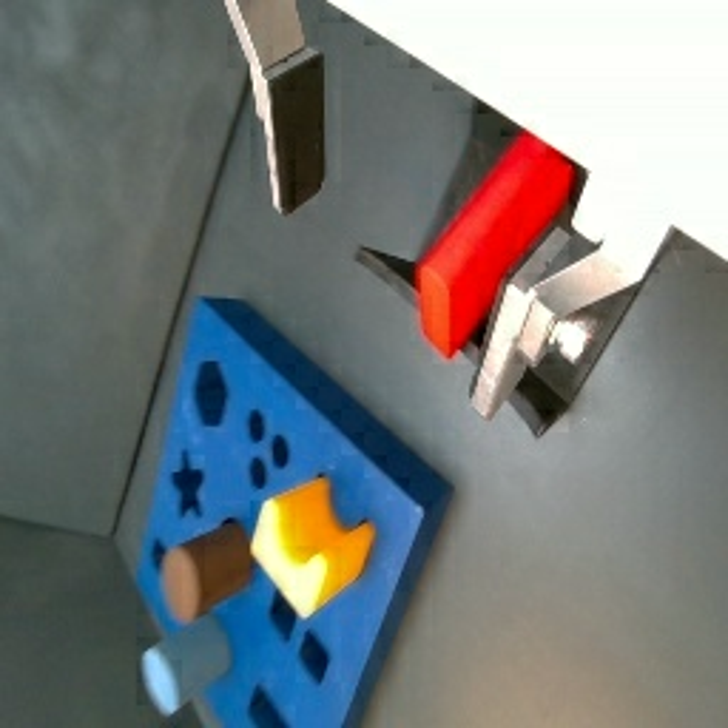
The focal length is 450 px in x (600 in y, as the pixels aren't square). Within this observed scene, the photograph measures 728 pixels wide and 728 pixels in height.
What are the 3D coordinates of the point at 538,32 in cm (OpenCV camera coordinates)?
(2.9, -3.9, 6.9)

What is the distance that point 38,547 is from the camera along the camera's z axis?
50.5cm

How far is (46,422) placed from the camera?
0.472 m

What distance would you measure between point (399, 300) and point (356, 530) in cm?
12.4

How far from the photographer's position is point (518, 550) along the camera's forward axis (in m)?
0.278

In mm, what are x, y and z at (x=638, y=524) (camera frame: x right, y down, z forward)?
(155, 65, 241)

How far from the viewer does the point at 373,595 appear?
0.918 ft

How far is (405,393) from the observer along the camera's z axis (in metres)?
0.318

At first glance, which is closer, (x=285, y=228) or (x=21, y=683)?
(x=285, y=228)

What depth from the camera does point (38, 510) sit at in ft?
1.667

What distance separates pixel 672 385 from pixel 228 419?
291 millimetres

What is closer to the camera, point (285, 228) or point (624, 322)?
point (624, 322)

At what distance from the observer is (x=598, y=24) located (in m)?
0.063

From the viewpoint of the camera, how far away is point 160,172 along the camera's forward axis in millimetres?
402

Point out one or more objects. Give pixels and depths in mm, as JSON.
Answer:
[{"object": "red block", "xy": [499, 243], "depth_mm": 200}]

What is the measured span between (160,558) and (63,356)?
0.186 metres

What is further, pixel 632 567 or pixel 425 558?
pixel 425 558

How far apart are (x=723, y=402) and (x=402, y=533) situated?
0.174 meters
